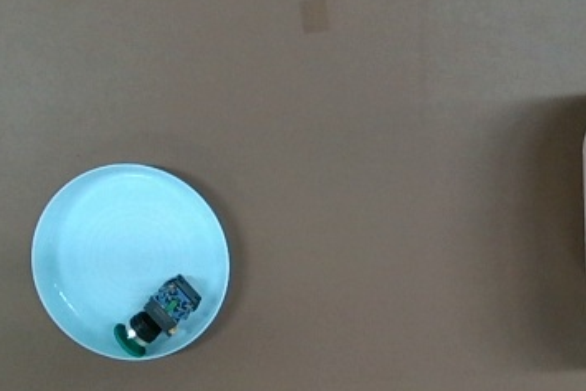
need width of the light blue plate
Round it. Say it as you would aloud. -> Eighteen centimetres.
